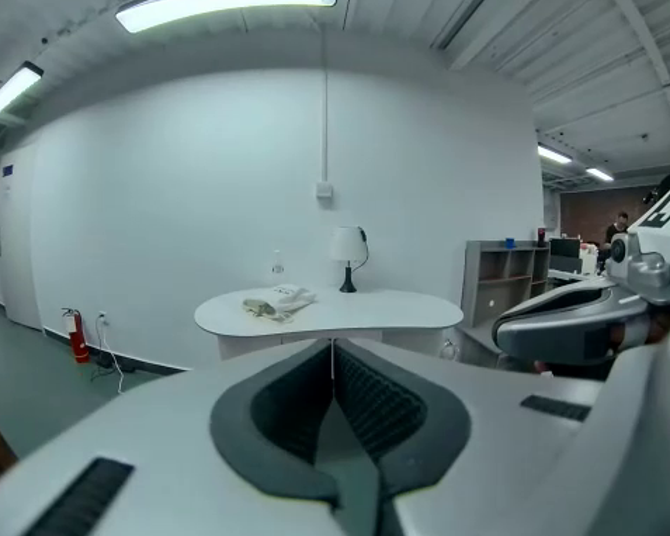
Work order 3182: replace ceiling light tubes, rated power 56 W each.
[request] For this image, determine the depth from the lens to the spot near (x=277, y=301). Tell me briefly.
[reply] Maybe 84.0 centimeters.
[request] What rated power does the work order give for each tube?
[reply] The work order gives a rated power of 56 W for each tube.
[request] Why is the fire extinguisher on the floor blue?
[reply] It's actually red.
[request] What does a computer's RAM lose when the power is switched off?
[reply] The data stored in it.
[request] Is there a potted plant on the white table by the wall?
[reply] No, there isn't.
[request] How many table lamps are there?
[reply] Just one.
